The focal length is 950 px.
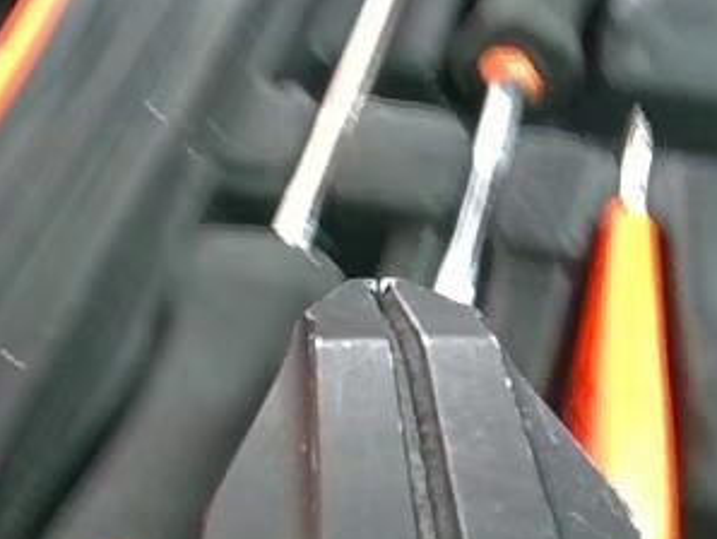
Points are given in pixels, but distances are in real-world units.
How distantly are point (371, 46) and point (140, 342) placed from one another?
6.9 centimetres

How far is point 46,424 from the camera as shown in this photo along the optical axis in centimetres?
10.2

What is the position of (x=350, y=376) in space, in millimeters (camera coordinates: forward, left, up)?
(74, 1, -8)

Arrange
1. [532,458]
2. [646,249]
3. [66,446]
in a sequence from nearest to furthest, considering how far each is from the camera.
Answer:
[532,458] → [66,446] → [646,249]

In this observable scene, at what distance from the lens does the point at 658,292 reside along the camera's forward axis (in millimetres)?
121

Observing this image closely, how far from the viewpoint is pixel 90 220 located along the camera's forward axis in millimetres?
118

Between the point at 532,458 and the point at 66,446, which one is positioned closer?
the point at 532,458

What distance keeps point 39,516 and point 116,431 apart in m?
0.01

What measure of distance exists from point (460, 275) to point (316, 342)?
4.6cm

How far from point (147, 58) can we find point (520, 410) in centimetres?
9.1

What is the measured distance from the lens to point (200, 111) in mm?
136

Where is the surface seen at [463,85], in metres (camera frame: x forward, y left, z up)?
(0.159, -0.017, 0.031)

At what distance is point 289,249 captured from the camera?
117mm

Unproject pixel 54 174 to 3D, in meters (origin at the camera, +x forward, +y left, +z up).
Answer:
(0.121, 0.039, 0.012)

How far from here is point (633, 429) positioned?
4.06 inches

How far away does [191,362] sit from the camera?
105 mm

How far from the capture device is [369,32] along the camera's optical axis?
6.28 inches

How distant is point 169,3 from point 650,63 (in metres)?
0.08

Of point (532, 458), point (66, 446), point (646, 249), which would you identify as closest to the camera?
point (532, 458)

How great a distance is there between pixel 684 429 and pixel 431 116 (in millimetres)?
56

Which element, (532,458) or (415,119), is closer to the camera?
(532,458)

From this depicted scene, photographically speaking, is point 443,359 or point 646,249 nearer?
point 443,359

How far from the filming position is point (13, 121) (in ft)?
0.42
